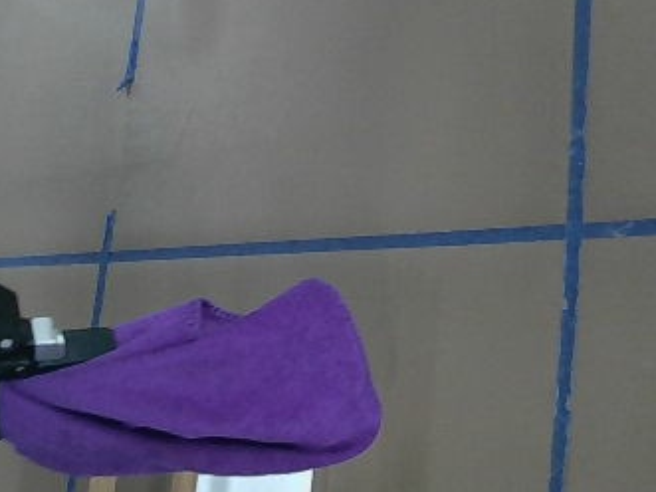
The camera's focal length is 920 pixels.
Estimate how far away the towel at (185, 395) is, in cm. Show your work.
Actual size ≈ 17.2 cm
Endpoints: (1, 428), (366, 364)
Size in pixels = √((366 − 1)² + (428 − 364)²) = 371 px
Distance from the camera = focal length × actual size ÷ size in pixels = 920 × 17.2 ÷ 371 = 42.7 cm
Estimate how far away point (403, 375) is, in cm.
60.5
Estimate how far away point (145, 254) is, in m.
0.772
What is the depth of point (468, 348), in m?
0.582
